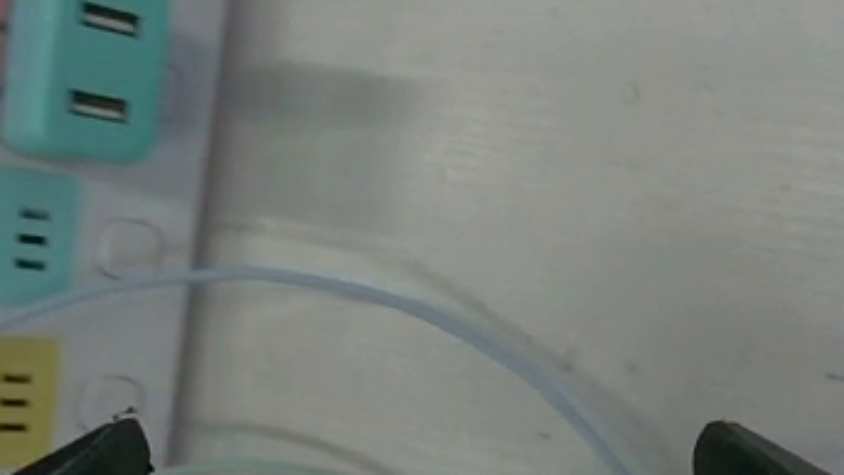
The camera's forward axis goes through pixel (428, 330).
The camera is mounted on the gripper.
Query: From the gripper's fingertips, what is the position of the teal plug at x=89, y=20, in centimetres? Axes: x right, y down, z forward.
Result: (-7.2, -8.5, 6.1)
